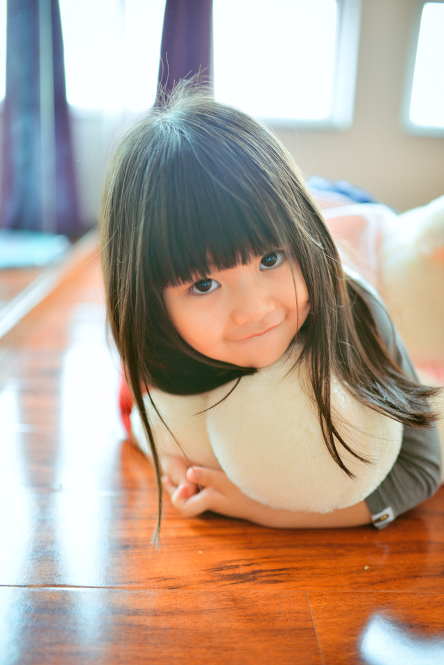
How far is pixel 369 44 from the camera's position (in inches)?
78.8

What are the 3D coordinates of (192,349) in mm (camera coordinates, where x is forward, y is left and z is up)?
(537, 28, -16)

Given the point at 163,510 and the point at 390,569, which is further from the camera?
the point at 163,510

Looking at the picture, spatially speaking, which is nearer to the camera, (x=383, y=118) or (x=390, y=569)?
(x=390, y=569)

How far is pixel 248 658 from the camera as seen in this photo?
42 centimetres

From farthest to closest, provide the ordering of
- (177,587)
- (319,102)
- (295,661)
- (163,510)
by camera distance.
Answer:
1. (319,102)
2. (163,510)
3. (177,587)
4. (295,661)

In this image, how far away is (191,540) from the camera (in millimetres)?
563

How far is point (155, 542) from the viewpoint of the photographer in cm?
56

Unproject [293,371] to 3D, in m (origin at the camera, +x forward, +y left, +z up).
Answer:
(0.54, -0.07, -0.04)

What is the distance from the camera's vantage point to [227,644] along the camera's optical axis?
0.43 meters

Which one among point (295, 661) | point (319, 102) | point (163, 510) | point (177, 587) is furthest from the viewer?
point (319, 102)

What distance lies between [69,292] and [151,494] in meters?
0.97

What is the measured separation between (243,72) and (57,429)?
1.32m

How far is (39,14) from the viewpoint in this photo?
3.86 feet

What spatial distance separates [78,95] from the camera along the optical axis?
5.56ft

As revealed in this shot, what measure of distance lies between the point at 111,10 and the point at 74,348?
1.11 metres

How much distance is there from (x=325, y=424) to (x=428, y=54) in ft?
5.40

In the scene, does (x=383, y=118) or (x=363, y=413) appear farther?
(x=383, y=118)

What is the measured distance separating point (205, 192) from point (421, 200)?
2026 mm

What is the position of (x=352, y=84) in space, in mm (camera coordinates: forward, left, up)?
(2262, -520, 986)

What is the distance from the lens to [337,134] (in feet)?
7.64

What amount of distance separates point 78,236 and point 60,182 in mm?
242

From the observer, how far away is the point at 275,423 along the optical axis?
0.53 meters
